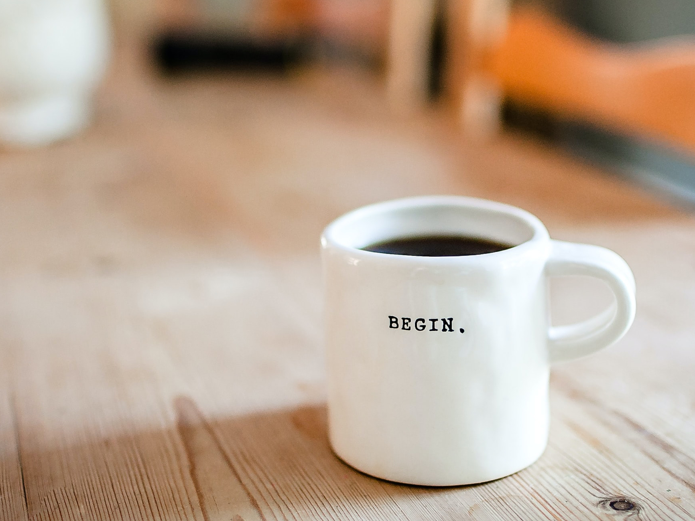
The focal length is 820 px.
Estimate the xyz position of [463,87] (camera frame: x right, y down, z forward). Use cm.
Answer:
(18, -26, 125)

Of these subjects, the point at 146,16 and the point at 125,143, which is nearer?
the point at 125,143

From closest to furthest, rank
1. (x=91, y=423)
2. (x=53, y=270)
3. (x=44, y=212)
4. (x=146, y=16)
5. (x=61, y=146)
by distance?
(x=91, y=423) < (x=53, y=270) < (x=44, y=212) < (x=61, y=146) < (x=146, y=16)

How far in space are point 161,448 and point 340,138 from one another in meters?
0.79

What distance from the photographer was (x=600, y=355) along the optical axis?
19.8 inches

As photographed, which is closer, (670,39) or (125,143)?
(670,39)

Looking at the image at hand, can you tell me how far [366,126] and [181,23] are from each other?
2.93ft

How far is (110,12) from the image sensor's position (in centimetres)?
242

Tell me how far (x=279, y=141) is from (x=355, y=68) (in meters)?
0.64

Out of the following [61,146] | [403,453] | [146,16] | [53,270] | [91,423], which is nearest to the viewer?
[403,453]

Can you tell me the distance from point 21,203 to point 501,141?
0.61 m

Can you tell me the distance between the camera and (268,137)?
1.16 m

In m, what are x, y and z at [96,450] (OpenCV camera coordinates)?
(-0.13, 0.10, 0.41)

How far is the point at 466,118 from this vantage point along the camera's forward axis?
48.7 inches

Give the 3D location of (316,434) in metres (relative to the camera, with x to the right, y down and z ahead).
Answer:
(-0.02, 0.09, 0.42)

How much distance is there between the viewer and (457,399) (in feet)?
1.16

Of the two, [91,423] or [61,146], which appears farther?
[61,146]

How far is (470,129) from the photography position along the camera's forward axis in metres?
1.18

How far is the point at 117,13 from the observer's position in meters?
2.44

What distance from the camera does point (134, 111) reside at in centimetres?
133

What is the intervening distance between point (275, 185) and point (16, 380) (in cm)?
48

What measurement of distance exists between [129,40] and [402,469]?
2.01 m

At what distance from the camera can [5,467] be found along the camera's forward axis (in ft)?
1.28
